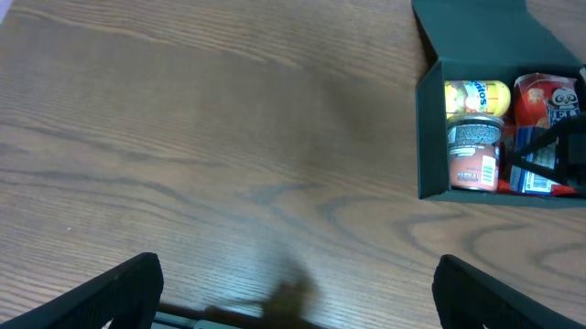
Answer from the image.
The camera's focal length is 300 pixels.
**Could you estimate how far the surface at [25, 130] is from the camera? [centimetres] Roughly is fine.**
I'd say 45 centimetres.

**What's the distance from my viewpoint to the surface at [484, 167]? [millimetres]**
That's 370 millimetres.

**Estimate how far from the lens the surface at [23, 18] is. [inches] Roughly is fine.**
The surface at [23, 18] sits about 20 inches away.

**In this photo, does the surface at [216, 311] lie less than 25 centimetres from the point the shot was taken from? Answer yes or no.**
No.

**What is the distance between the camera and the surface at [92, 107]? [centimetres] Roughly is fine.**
Its depth is about 46 centimetres.

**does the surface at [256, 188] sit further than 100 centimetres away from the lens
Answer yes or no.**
No.

